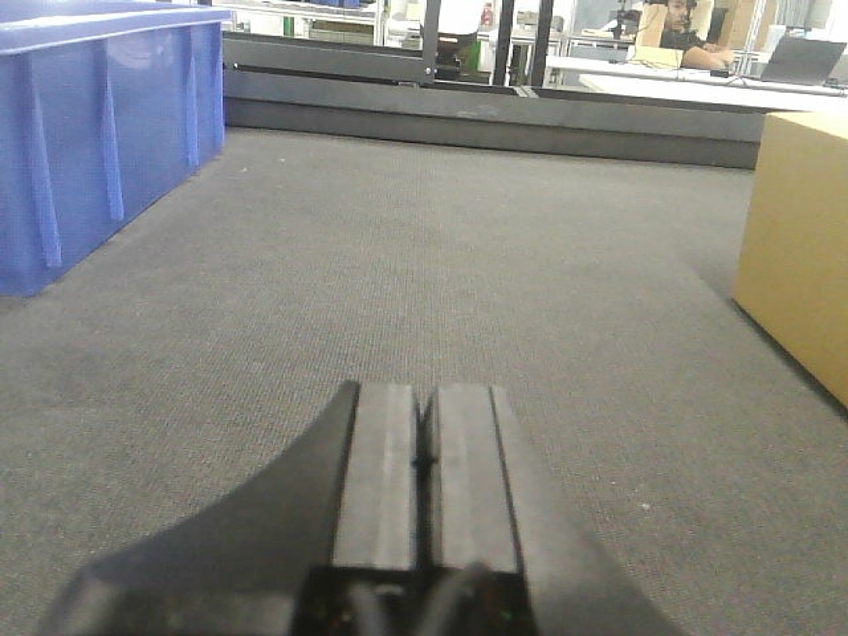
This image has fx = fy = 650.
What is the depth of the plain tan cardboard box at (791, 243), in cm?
44.1
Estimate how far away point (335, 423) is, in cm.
10.1
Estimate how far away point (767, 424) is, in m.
0.37
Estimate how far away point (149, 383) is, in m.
0.35
